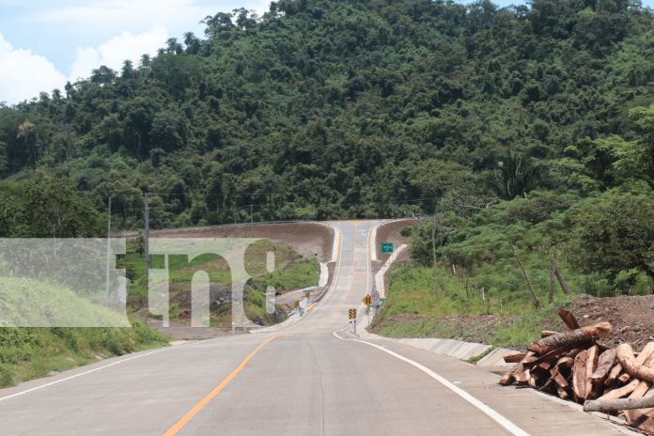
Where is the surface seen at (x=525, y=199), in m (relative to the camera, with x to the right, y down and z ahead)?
(16.22, -1.50, 64.44)

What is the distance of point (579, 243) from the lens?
1222 inches

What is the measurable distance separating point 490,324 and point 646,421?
1378 centimetres

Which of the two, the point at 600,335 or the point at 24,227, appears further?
the point at 24,227

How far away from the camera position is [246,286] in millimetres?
77812

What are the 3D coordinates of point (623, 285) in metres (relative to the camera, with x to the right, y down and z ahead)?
(11.90, 2.70, 31.69)

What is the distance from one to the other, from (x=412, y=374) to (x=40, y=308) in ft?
49.6

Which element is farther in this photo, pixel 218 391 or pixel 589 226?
pixel 589 226

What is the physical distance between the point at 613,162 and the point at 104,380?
5541cm

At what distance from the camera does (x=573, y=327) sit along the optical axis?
12180 mm

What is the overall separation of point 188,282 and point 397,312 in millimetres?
31937

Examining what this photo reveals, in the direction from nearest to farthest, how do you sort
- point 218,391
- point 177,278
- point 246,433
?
1. point 246,433
2. point 218,391
3. point 177,278

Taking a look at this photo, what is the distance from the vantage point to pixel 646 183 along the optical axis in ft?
185

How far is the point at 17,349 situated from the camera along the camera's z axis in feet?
69.8

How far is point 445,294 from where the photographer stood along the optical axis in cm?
4831

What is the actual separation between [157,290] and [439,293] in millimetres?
28996

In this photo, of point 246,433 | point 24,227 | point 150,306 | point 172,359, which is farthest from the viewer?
point 150,306

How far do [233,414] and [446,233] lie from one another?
62310 mm

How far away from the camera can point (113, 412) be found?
11.8m

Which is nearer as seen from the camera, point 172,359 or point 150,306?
point 172,359

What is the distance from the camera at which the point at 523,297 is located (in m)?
36.4

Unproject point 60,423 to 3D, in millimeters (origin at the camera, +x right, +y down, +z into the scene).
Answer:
(-3672, 2830, 10883)

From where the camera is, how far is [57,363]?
2280 centimetres
